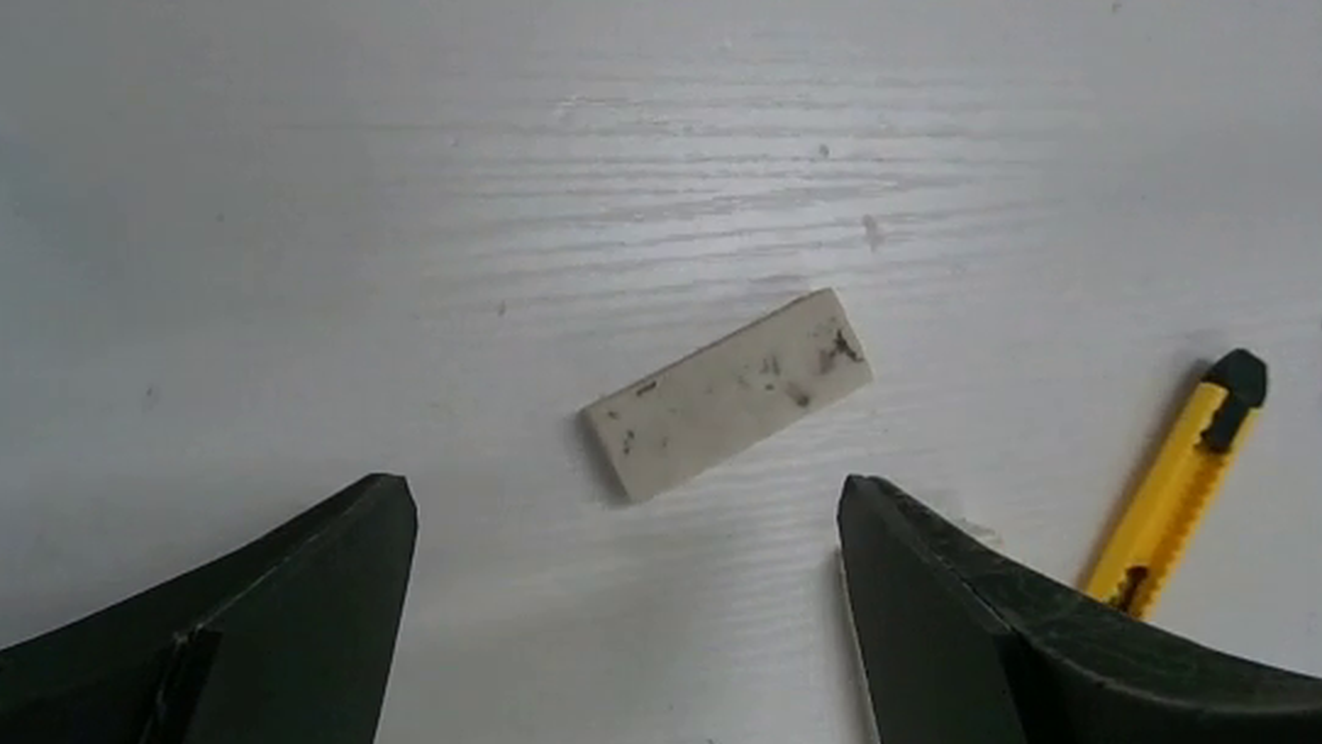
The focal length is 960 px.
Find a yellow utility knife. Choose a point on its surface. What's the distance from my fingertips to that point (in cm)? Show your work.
Where the fingertips would meet: pixel (622, 496), depth ≈ 14.9 cm
Yellow utility knife: pixel (1150, 537), depth ≈ 20.7 cm
Ahead = object depth - fingertip depth = 20.7 - 14.9 = 5.8 cm
Right of the fingertips ≈ 11.3 cm
Down from the fingertips ≈ 1.6 cm
Total distance = sqrt(ahead^2 + right^2 + down^2) = sqrt(5.8^2 + 11.3^2 + 1.6^2) = 12.8 cm
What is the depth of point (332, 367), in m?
0.179
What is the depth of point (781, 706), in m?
0.197
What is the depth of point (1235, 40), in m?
0.217
